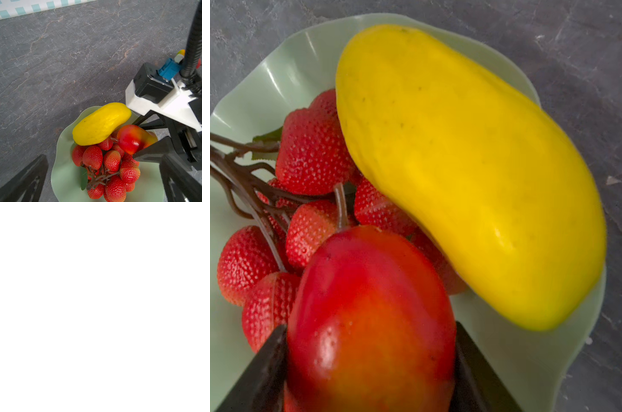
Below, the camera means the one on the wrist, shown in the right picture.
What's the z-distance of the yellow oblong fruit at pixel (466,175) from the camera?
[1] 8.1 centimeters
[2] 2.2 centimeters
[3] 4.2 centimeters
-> 1
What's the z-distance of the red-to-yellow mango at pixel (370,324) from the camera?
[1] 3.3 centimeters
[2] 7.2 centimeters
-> 2
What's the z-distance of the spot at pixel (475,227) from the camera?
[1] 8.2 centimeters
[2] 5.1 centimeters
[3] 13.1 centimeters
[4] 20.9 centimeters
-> 1
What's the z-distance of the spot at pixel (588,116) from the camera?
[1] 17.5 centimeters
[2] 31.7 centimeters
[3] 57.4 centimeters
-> 1
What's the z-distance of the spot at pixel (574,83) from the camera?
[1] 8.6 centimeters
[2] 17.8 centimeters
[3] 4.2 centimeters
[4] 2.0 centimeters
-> 2
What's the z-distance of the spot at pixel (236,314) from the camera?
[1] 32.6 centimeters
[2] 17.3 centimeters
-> 2
